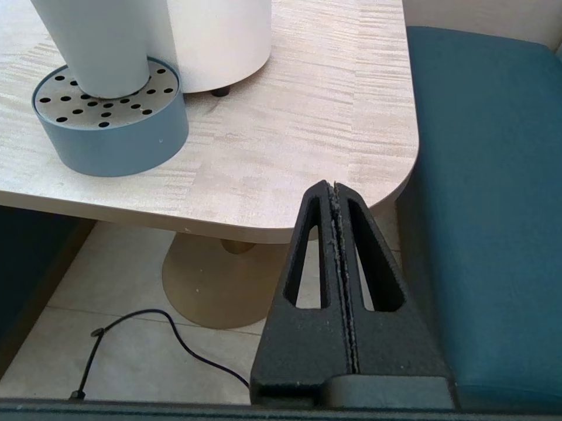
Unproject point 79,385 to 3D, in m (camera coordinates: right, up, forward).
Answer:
(-0.463, -0.401, 0.881)

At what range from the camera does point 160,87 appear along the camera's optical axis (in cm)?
32.8

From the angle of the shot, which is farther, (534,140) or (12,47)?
(534,140)

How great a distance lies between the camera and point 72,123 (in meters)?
0.293

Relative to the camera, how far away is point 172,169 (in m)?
0.325

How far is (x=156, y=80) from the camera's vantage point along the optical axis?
1.106 feet

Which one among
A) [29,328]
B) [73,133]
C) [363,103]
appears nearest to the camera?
[73,133]

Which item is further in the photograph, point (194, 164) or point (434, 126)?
point (434, 126)

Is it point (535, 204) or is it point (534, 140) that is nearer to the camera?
point (535, 204)

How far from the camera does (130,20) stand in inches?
11.41

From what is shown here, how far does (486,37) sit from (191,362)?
1.259 m

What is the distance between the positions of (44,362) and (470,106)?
1.194m

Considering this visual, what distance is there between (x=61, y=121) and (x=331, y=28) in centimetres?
35.6

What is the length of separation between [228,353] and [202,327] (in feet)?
0.326

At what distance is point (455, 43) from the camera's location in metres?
1.121

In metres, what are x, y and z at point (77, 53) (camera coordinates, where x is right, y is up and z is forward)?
(-0.151, 0.117, 0.287)

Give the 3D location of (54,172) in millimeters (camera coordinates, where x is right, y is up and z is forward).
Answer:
(-189, 31, 322)

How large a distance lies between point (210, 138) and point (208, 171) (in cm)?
4.5

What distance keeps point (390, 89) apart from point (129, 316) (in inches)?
34.31

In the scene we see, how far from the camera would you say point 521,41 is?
3.711 feet

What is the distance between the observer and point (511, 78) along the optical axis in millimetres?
990

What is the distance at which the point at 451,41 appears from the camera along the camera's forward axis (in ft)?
3.717

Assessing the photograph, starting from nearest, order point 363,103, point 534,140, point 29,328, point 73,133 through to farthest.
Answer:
point 73,133
point 363,103
point 534,140
point 29,328
